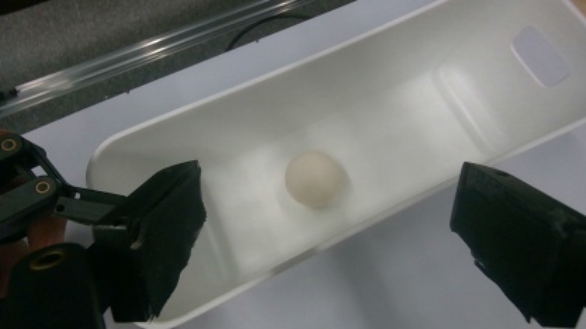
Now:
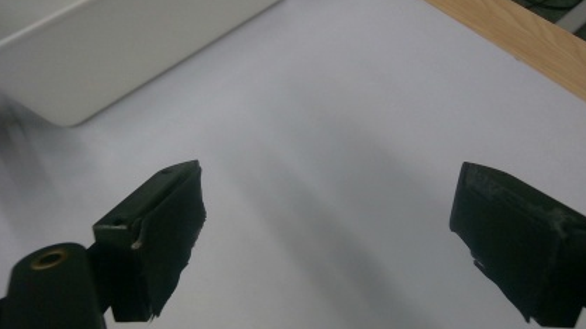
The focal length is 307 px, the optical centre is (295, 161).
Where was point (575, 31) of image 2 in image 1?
out of view
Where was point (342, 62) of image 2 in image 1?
hidden
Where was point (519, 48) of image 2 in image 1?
out of view
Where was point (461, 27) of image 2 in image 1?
out of view
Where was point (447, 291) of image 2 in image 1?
out of view
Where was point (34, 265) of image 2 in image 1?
on the gripper
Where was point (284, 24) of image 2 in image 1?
hidden
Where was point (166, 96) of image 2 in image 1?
[332, 270]
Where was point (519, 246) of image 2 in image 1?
on the gripper
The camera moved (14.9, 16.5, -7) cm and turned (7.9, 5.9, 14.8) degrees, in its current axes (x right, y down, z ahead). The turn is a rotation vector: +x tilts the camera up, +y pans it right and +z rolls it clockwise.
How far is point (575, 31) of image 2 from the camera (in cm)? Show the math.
Match in image 1: out of view, so can't triangulate
Estimated depth ≈ 111.0 cm
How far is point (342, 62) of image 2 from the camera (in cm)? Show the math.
Match in image 1: hidden, so can't triangulate
Estimated depth ≈ 29.7 cm
